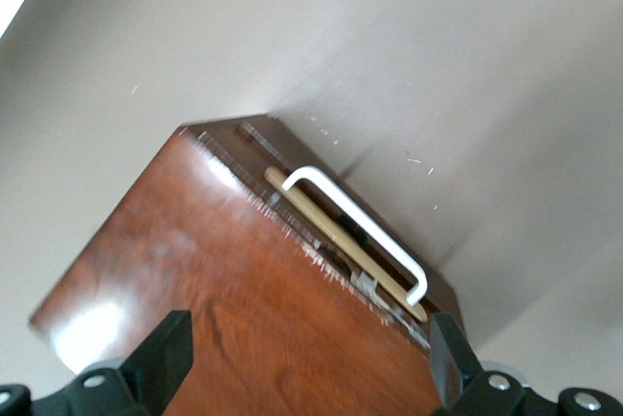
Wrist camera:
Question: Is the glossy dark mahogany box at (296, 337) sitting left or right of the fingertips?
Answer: Left.

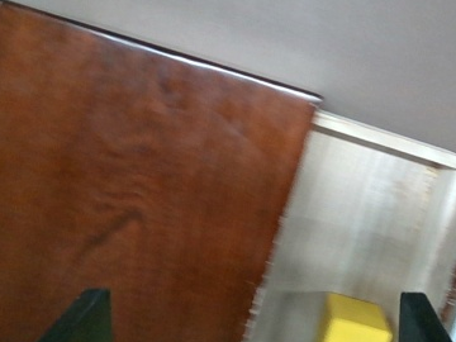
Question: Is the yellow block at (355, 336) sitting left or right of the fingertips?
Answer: Right.

